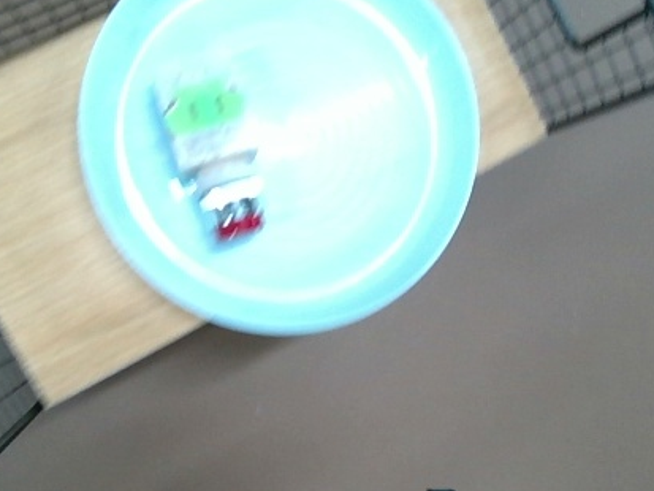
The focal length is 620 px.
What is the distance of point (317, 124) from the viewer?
12.13 inches

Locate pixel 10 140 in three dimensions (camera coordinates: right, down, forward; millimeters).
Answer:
(-146, -49, 275)

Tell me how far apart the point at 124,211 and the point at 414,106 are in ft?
0.498

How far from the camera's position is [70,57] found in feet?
0.928

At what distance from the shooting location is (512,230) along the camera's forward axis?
1.643ft

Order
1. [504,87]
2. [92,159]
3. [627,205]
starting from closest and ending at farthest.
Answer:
1. [92,159]
2. [504,87]
3. [627,205]

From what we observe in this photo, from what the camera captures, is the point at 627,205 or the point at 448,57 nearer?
the point at 448,57

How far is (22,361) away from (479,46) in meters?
0.277

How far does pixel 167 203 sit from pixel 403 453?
0.973ft

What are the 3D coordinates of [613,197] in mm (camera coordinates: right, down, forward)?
(235, -39, 521)

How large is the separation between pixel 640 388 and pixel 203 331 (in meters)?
0.365

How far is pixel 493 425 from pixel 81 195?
1.201ft

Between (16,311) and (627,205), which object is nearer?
(16,311)

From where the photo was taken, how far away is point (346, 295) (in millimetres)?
300

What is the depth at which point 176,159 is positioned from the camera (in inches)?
10.29

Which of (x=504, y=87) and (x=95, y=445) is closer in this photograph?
(x=504, y=87)

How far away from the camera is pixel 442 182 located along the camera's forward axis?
12.36 inches

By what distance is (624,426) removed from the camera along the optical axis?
1.700ft

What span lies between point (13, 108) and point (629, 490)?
53.7 centimetres

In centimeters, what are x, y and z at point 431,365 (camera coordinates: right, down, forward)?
(8.1, 9.4, 48.3)

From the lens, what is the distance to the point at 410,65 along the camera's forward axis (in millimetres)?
315

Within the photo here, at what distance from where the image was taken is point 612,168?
20.54 inches

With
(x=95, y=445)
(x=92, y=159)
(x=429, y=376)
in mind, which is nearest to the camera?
(x=92, y=159)
